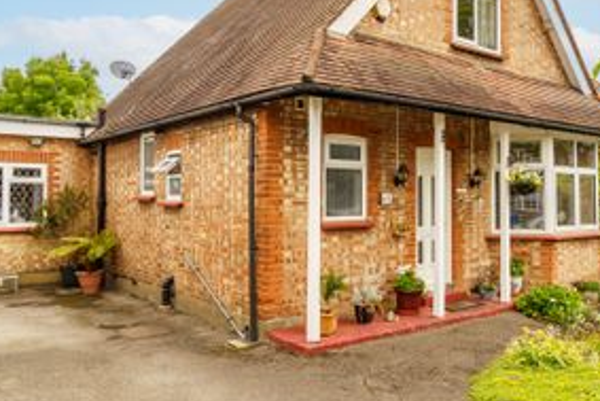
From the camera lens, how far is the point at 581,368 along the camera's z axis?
6.07m

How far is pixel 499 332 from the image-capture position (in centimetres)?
840

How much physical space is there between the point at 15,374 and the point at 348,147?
202 inches

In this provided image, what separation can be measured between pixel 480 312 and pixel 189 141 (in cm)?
556

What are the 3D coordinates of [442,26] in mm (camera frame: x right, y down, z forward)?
(2614, -3172, 10219)

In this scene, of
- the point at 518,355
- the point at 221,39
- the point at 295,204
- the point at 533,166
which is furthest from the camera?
the point at 221,39

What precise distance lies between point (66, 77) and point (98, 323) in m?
27.7

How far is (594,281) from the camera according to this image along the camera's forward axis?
36.0 feet

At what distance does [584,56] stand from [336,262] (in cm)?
845

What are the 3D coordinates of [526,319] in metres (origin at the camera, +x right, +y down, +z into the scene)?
(3.69, 1.90, 9.22)

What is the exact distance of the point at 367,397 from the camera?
5.96 meters

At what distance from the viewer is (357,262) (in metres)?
9.02

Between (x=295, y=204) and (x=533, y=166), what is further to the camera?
(x=533, y=166)

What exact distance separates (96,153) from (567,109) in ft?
34.5

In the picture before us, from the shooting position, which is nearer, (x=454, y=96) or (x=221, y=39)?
(x=454, y=96)

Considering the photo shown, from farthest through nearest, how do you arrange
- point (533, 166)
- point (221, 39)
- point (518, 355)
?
point (221, 39) → point (533, 166) → point (518, 355)

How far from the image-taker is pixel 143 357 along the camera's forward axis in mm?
7706

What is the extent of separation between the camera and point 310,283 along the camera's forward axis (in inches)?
301

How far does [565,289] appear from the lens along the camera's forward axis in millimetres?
9638

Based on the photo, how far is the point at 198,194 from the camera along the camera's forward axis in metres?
9.73

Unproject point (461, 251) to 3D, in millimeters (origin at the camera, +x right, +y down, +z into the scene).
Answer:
(2987, 911, 10498)

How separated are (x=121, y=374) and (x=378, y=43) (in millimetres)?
5982
